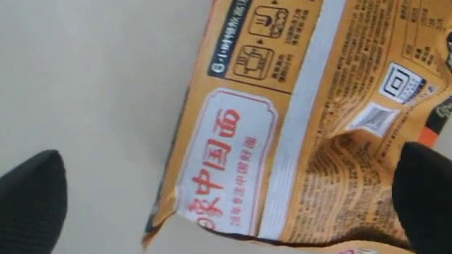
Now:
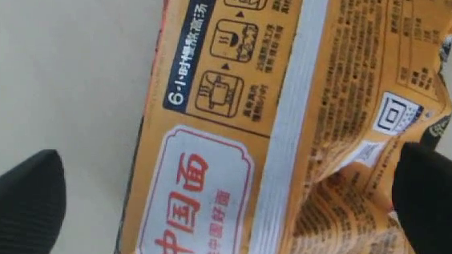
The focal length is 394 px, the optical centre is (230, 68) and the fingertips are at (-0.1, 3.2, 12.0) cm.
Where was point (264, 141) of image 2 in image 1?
[287, 97]
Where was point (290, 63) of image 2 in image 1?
[312, 38]
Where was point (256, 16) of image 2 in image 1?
[288, 3]
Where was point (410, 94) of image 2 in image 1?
[414, 66]
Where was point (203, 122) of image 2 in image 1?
[239, 84]
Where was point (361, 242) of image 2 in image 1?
[367, 194]
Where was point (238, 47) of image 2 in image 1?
[271, 27]
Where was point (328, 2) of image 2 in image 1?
out of view
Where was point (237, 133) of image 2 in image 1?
[265, 91]
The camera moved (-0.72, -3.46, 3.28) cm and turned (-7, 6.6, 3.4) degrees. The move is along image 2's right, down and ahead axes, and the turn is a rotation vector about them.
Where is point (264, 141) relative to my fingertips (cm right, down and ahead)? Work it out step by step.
Match in image 1: (287, 97)
Lens distortion: small
With the camera's turn undone = (287, 97) rotated by (7, -6.6, -3.4) degrees = (241, 47)
Disparity in y = 47 - 141 = -94 px
Pixels from centre = 47 - 68 = -21 px
Depth = (focal length · move down - pixels from centre · move ahead) / disparity = (394 · (-3.46) - (-21) · 3.28) / (-94) = (-1363.24 - (-68.88)) / (-94) = -1294.36 / (-94) = 13.8 cm
Right of the camera = (x - centre x) · depth / focal length = (264 - 230) · 13.8 / 394 = 1.2 cm
Down from the camera = (y - centre y) · depth / focal length = (141 - 68) · 13.8 / 394 = 2.6 cm
Offset = (right, down, depth) - fingertips = (1.2, 2.6, 13.8) - (-0.1, 3.2, 12.0) = (1.3, -0.6, 1.8) cm
Would the fingertips close on that exact spot? no
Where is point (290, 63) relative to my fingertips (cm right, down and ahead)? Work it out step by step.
Match in image 1: (312, 38)
Lens distortion: small
With the camera's turn undone = (312, 38) rotated by (7, -6.6, -3.4) degrees = (263, -14)
Disparity in y = -14 - 63 = -77 px
Pixels from centre = -14 - 68 = -82 px
Depth = (focal length · move down - pixels from centre · move ahead) / disparity = (394 · (-3.46) - (-82) · 3.28) / (-77) = (-1363.24 - (-268.96)) / (-77) = -1094.28 / (-77) = 14.2 cm
Right of the camera = (x - centre x) · depth / focal length = (290 - 230) · 14.2 / 394 = 2.2 cm
Down from the camera = (y - centre y) · depth / focal length = (63 - 68) · 14.2 / 394 = -0.2 cm
Offset = (right, down, depth) - fingertips = (2.2, -0.2, 14.2) - (-0.1, 3.2, 12.0) = (2.3, -3.4, 2.2) cm
Would the fingertips close on that exact spot? no
